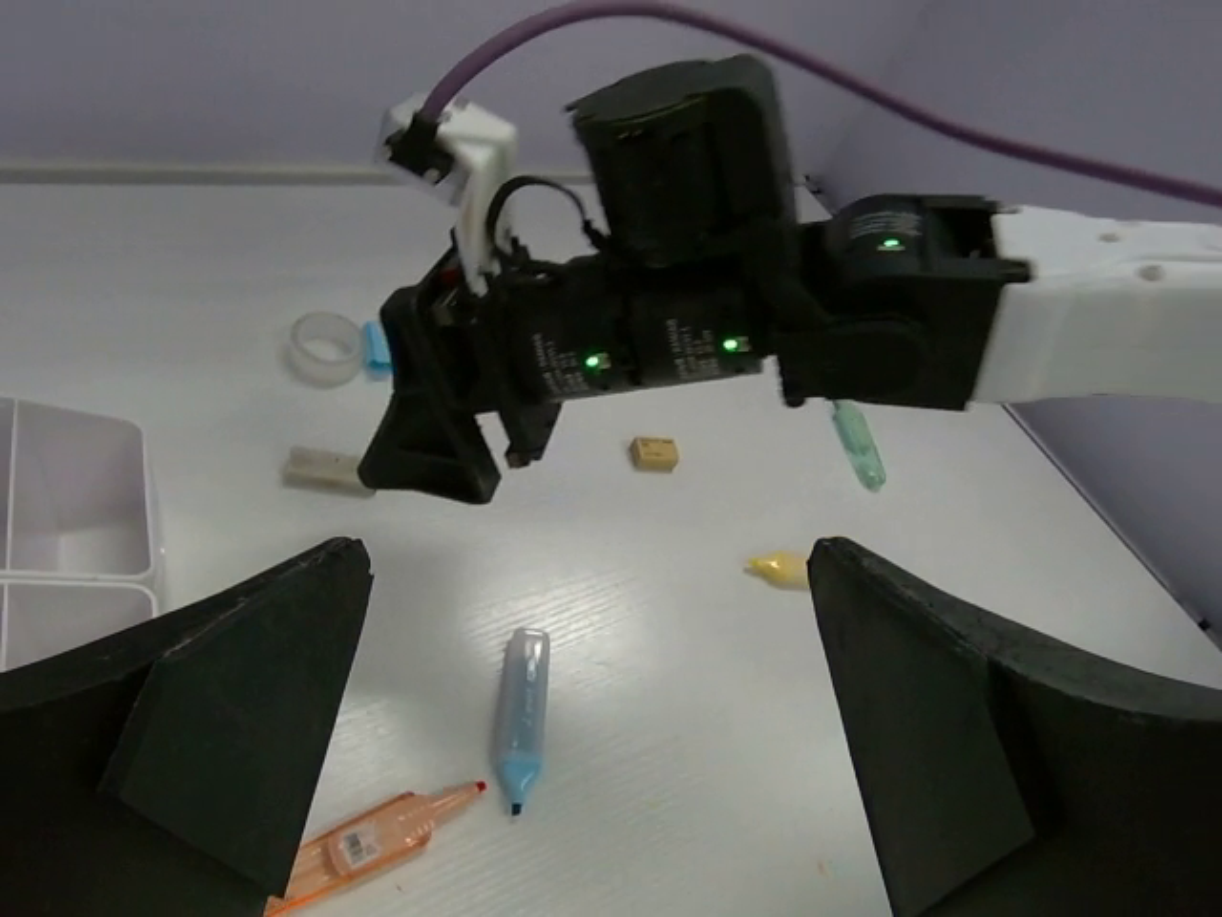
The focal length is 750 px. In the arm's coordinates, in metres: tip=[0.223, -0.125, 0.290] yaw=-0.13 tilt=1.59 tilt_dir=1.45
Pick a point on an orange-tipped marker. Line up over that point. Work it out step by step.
Orange-tipped marker: at (392, 831)
Spot straight below the gripper: (410, 865)
Gap right in the picture ≈ -0.011 m
Gap up in the picture ≈ 0.011 m
Picture right, in the arm's axes = (cos(yaw), sin(yaw)) = (cos(-0.13), sin(-0.13)) = (0.992, -0.130)
Picture up, in the arm's axes = (-sin(yaw), cos(yaw)) = (0.130, 0.992)
Move = gap right × picture right + gap up × picture up = -0.011 × (0.992, -0.130) + 0.011 × (0.130, 0.992) = (-0.009, 0.012) m
Target = tip + move = (0.223, -0.125) + (-0.009, 0.012) = (0.214, -0.113) m
Length of the move = √((-0.009)² + 0.012²) = 0.015 m
Lined up already (within 0.02 m)? 0.015 < 0.02, so yes
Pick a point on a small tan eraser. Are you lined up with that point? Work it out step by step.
Small tan eraser: at (655, 453)
Spot straight below the gripper: (410, 865)
Gap right in the picture ≈ 0.130 m
Gap up in the picture ≈ 0.285 m
Picture right, in the arm's axes = (cos(yaw), sin(yaw)) = (cos(-0.13), sin(-0.13)) = (0.992, -0.130)
Picture up, in the arm's axes = (-sin(yaw), cos(yaw)) = (0.130, 0.992)
Move = gap right × picture right + gap up × picture up = 0.130 × (0.992, -0.130) + 0.285 × (0.130, 0.992) = (0.166, 0.266) m
Target = tip + move = (0.223, -0.125) + (0.166, 0.266) = (0.389, 0.141) m
Length of the move = √(0.166² + 0.266²) = 0.314 m
Lined up (within 0.02 m)? 0.314 ≥ 0.02, so no
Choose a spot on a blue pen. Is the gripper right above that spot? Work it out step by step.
Blue pen: at (527, 654)
Spot straight below the gripper: (410, 865)
Gap right in the picture ≈ 0.047 m
Gap up in the picture ≈ 0.112 m
Picture right, in the arm's axes = (cos(yaw), sin(yaw)) = (cos(-0.13), sin(-0.13)) = (0.992, -0.130)
Picture up, in the arm's axes = (-sin(yaw), cos(yaw)) = (0.130, 0.992)
Move = gap right × picture right + gap up × picture up = 0.047 × (0.992, -0.130) + 0.112 × (0.130, 0.992) = (0.061, 0.105) m
Target = tip + move = (0.223, -0.125) + (0.061, 0.105) = (0.284, -0.020) m
Length of the move = √(0.061² + 0.105²) = 0.121 m
Lined up (within 0.02 m)? 0.121 ≥ 0.02, so no
